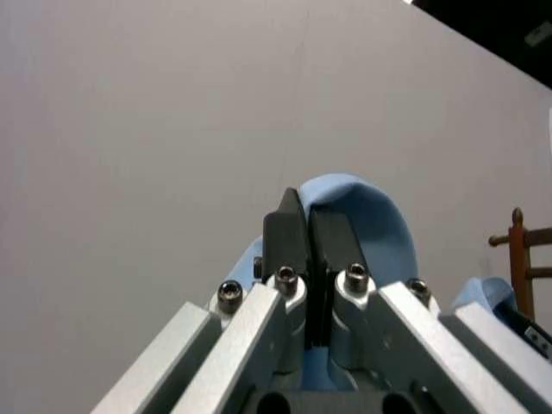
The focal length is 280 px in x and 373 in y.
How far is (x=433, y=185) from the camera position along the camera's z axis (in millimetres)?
923

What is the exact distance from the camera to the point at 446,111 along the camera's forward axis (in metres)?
1.011

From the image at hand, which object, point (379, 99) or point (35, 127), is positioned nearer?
point (35, 127)

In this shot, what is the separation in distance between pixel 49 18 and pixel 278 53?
58.8cm

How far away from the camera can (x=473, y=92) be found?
1.075m

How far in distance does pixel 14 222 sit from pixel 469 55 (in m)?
1.503

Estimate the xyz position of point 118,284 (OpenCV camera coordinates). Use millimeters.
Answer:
(-330, 120, 596)

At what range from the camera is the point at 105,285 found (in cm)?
58.8

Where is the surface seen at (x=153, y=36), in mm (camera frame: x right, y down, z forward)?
(-323, -349, 751)

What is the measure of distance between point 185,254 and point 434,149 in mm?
851

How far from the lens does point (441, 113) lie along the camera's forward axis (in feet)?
3.289

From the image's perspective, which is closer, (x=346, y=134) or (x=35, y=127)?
(x=35, y=127)

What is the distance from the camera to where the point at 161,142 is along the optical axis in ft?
2.284

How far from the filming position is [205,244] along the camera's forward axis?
0.668 meters

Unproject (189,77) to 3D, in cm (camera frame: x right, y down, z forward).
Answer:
(-22.7, -26.8, 75.8)

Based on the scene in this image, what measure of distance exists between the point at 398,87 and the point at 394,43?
5.37 inches

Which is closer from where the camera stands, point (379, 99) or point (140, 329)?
point (140, 329)

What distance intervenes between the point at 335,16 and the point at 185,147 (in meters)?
0.618

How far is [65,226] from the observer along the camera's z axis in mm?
593

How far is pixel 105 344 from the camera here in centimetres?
57.2

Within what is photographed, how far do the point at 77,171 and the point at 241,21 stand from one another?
544 mm
